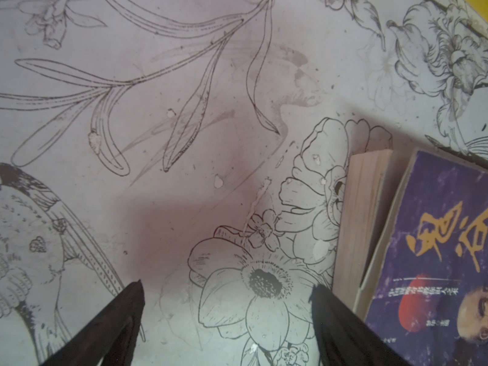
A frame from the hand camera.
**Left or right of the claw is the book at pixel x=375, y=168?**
right

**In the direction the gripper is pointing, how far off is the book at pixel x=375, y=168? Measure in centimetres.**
4.7

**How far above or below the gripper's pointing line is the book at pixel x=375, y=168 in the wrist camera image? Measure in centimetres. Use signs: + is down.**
-3.9

